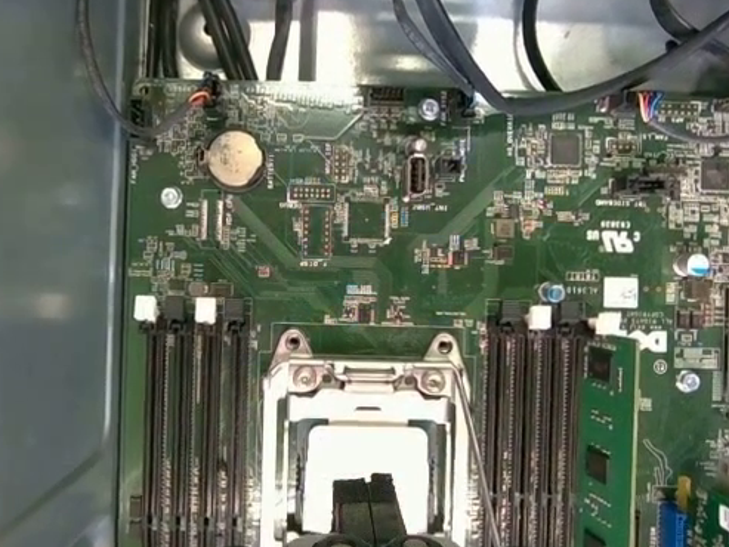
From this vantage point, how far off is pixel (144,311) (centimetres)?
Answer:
About 19.4 centimetres.
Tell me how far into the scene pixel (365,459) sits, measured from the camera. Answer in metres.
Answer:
Pixel (365,459) sits about 0.209 metres away.
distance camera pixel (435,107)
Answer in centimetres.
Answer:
About 21.8 centimetres from the camera.
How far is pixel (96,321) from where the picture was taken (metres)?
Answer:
I'd say 0.194 metres.
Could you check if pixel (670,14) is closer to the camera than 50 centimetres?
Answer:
yes
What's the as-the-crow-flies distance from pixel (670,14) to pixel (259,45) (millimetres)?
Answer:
Around 152 millimetres.
